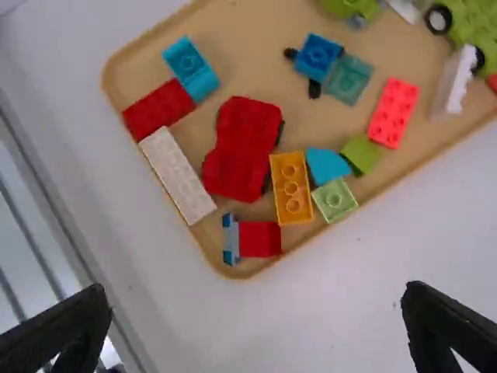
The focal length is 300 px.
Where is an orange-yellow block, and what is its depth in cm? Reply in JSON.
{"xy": [292, 188], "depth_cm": 27.9}
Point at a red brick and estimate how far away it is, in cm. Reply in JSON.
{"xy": [393, 113], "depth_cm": 28.9}
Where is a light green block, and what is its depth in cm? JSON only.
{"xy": [335, 200], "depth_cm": 27.5}
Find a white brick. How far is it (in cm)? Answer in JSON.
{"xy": [177, 176], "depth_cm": 29.3}
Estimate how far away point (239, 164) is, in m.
0.281
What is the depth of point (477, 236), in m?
0.287
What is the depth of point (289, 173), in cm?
28.1
